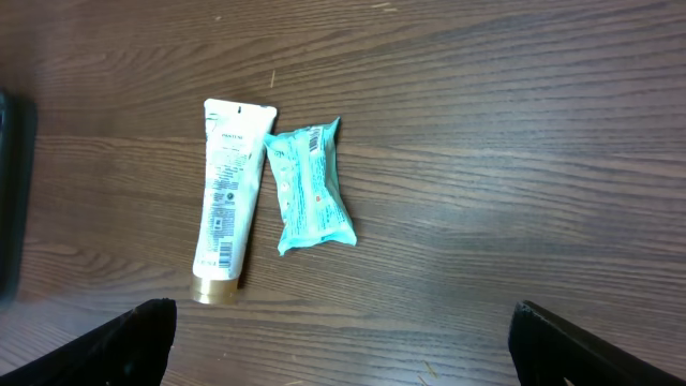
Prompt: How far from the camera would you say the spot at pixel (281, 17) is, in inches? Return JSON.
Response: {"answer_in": 15.5}

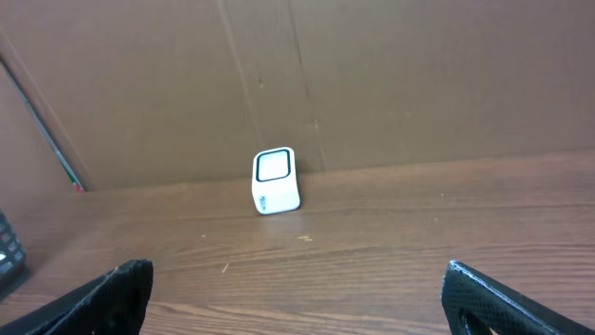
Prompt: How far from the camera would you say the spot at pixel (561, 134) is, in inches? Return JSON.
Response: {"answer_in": 21.8}

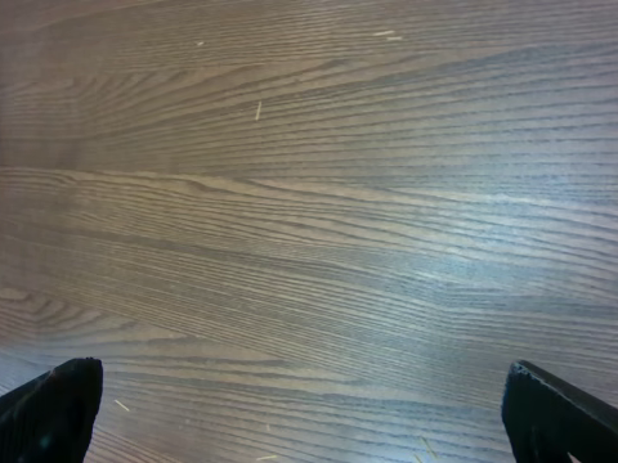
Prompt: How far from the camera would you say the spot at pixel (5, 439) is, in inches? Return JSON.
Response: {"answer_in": 2.6}

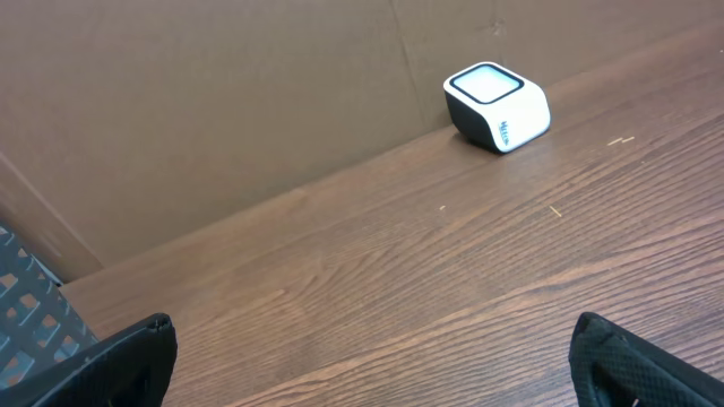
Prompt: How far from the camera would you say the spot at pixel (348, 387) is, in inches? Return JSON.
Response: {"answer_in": 11.0}

